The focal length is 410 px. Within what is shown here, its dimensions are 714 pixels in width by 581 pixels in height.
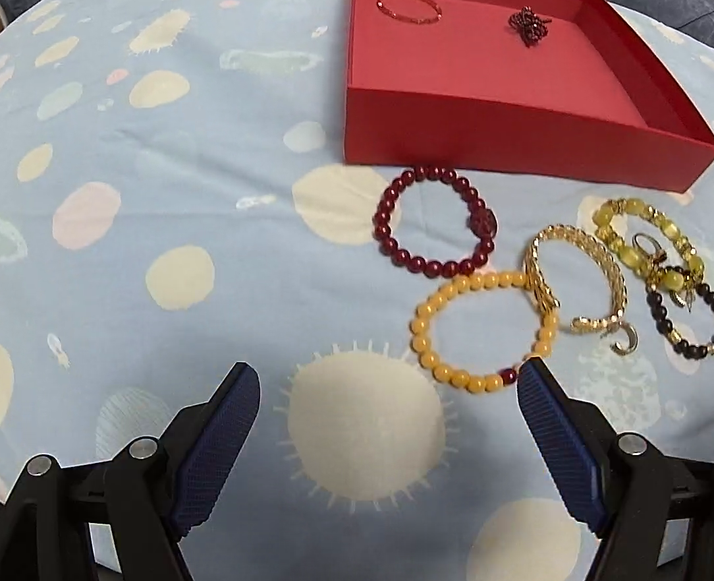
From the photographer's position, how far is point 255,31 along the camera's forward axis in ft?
0.875

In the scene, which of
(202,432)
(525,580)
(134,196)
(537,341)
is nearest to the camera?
(202,432)

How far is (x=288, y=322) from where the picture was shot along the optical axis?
169 millimetres

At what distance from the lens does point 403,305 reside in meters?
0.174

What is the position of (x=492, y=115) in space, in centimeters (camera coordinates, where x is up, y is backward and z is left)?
(8.2, -17.1, -6.4)

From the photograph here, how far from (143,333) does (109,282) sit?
36mm

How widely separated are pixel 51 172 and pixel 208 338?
17.1 cm

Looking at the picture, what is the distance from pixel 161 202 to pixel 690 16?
1291 millimetres

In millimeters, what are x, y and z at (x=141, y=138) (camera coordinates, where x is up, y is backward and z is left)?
(90, -213, 135)

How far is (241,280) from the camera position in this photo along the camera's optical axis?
17.6cm

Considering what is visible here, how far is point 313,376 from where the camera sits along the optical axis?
0.522ft

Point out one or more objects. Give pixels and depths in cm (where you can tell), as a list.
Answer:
- red tray [517,149]: 19.0 cm
- orange bead bracelet [484,334]
- spotted blue cloth [122,235]: 18.3 cm
- dark red bead bracelet [438,221]
- thin red bangle [410,8]
- gold chain bracelet [576,281]

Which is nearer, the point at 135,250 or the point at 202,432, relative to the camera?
the point at 202,432

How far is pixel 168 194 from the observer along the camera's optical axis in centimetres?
19.5

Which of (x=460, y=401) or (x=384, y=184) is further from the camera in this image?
(x=384, y=184)

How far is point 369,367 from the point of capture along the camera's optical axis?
0.162 m

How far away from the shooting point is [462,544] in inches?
5.13

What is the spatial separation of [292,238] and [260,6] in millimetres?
254
